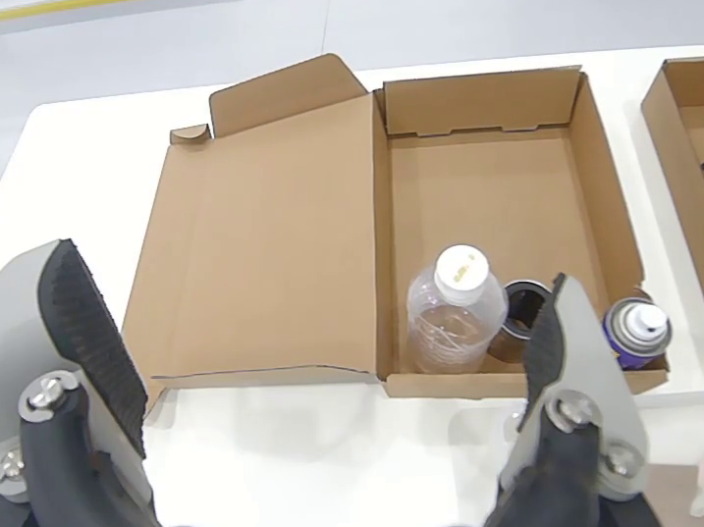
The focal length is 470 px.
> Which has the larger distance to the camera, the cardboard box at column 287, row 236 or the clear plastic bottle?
the cardboard box
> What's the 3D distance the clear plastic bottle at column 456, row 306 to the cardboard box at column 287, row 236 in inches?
8.7 inches
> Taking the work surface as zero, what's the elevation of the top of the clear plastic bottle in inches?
7.2 inches
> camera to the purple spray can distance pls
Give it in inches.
12.4 inches
